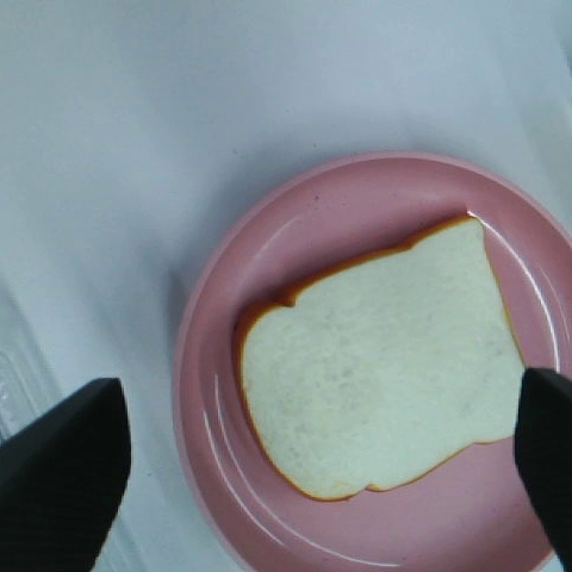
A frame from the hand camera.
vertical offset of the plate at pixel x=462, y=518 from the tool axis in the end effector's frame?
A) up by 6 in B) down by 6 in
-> B)
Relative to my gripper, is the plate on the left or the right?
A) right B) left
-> A)
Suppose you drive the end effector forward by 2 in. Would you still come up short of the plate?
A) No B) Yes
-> B)
